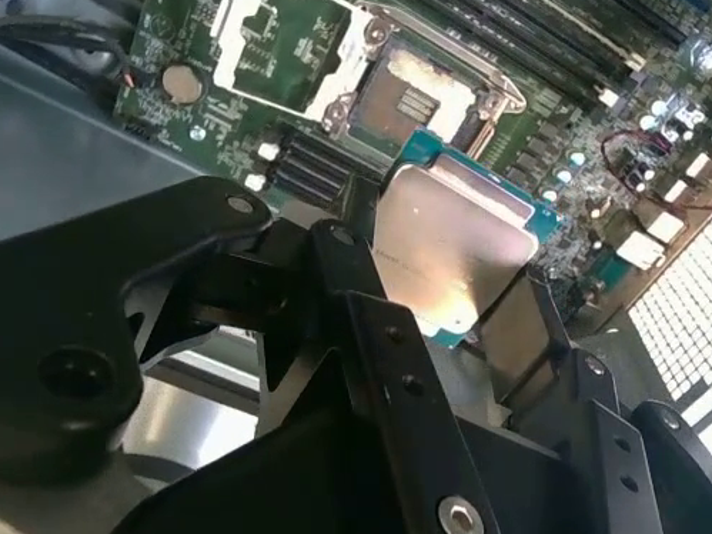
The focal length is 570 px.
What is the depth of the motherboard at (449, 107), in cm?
31.4
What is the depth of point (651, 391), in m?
0.28
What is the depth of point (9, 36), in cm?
29.9
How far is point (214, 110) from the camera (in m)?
0.31
